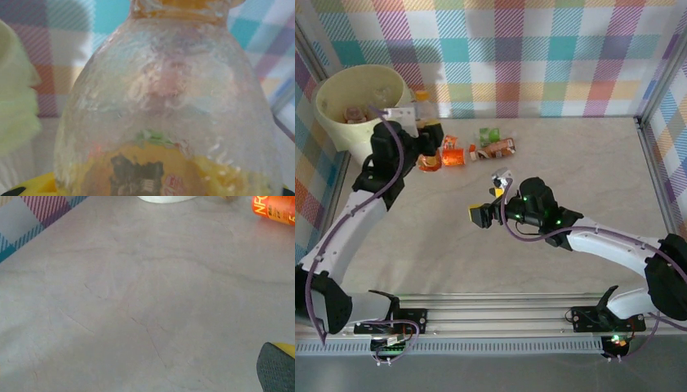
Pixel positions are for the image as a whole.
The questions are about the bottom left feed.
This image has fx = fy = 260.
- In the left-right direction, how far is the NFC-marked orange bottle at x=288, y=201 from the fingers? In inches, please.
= 7.8 right
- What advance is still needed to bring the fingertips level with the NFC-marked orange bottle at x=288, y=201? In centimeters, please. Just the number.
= 25.0
